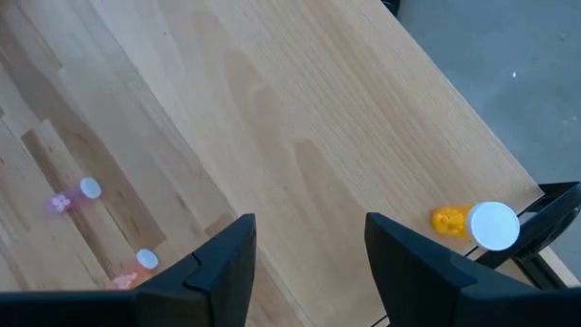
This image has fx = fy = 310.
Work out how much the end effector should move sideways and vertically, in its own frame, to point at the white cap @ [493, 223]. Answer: right: 4.1 in; down: 1.2 in
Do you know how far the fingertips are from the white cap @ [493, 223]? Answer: 4.7 in
